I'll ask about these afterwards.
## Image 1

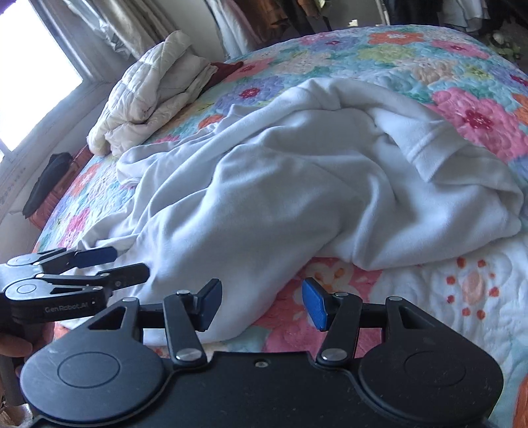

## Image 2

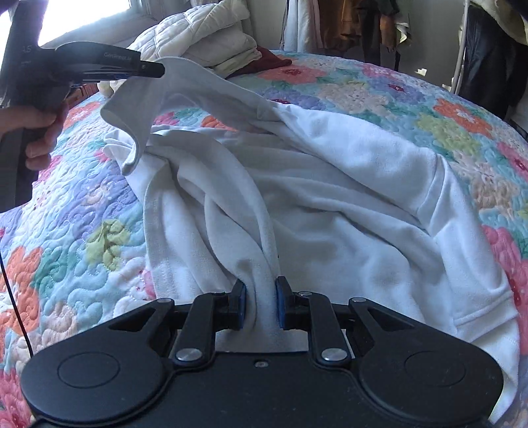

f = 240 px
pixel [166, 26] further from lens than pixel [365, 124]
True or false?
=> True
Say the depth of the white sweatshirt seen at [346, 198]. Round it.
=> It's about 8 in away.
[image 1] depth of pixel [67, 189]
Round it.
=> Roughly 30 in.
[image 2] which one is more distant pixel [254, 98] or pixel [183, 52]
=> I think pixel [183, 52].
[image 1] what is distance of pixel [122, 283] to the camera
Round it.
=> Estimated at 6 in.
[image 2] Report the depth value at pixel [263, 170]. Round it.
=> Pixel [263, 170] sits about 9 in away.
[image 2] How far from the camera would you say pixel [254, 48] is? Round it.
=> I'd estimate 19 in.
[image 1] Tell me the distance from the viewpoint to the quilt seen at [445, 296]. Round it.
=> Somewhere near 5 in.
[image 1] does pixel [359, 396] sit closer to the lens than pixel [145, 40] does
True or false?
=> True
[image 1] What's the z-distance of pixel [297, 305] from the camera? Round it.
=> 7 in.
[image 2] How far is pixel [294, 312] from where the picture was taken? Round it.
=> It's 4 in away.
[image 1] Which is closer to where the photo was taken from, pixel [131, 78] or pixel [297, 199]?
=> pixel [297, 199]
